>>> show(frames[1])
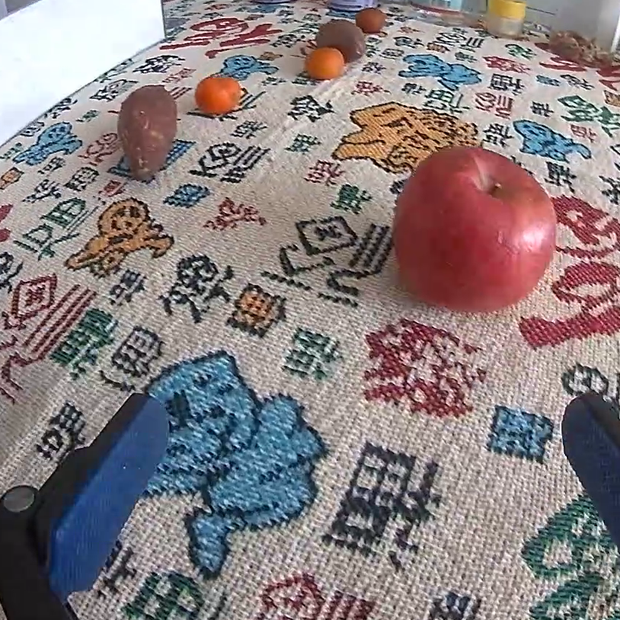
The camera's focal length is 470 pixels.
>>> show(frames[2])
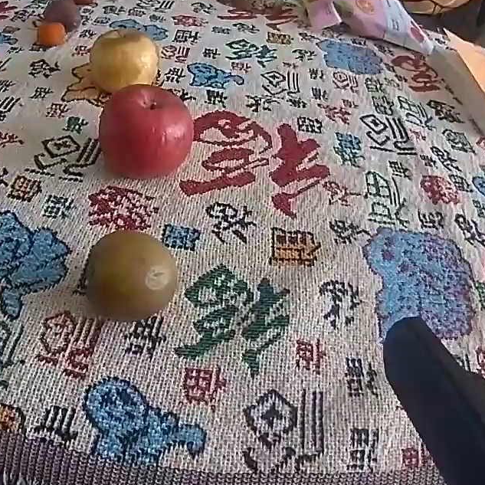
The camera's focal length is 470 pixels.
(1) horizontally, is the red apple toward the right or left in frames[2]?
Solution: Left.
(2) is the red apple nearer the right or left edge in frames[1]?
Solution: Right.
